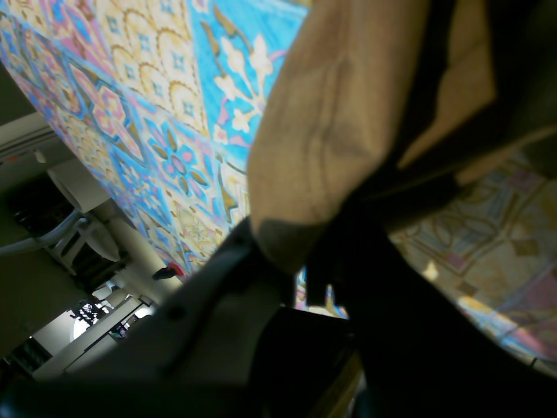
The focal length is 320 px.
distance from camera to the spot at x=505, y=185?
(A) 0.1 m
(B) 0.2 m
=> A
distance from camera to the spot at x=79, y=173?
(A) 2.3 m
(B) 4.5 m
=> A
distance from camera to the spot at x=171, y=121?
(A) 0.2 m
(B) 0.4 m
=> A
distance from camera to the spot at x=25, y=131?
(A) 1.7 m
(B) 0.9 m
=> A
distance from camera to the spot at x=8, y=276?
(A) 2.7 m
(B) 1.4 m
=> A
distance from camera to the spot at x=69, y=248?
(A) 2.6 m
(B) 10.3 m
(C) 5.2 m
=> A
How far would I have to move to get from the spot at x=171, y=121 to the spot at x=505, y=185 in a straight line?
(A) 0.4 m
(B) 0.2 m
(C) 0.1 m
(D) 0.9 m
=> B
